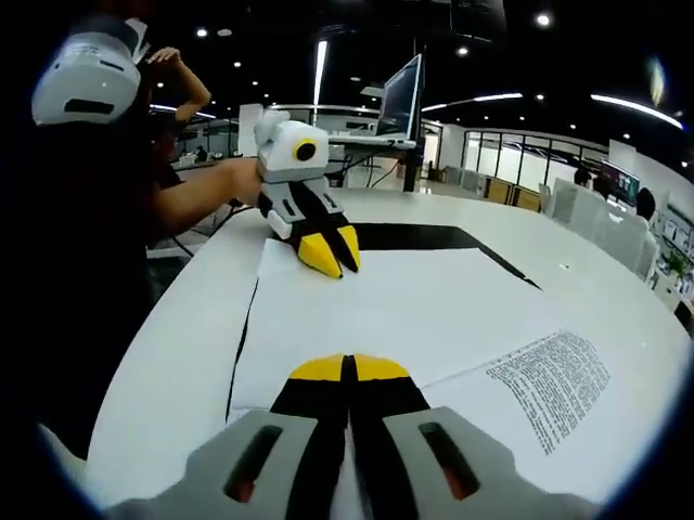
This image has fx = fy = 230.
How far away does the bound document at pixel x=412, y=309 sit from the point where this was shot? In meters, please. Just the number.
0.18
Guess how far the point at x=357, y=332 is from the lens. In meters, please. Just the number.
0.15
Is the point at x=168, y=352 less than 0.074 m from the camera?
no
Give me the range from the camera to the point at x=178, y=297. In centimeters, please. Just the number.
16
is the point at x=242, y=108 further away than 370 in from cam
no
